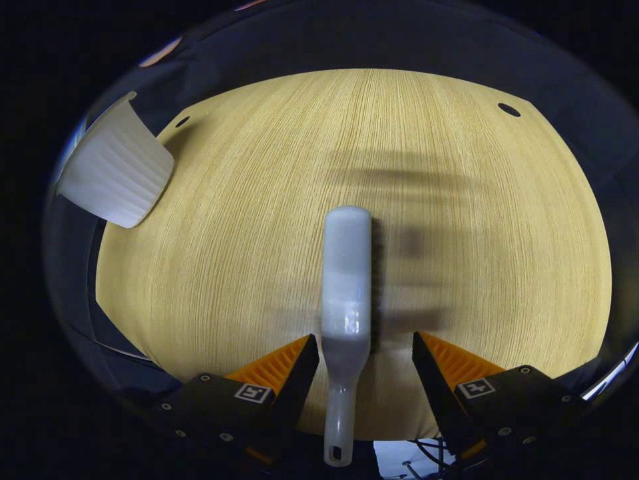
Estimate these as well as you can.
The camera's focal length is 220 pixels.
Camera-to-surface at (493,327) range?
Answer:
The surface at (493,327) is at a depth of 12 cm.
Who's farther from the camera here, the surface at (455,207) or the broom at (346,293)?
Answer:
Of the surface at (455,207) and the broom at (346,293), the one sitting further away is the surface at (455,207).
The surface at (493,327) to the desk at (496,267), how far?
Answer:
The surface at (493,327) and the desk at (496,267) are 6 cm apart.
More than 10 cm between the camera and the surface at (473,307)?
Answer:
Yes.
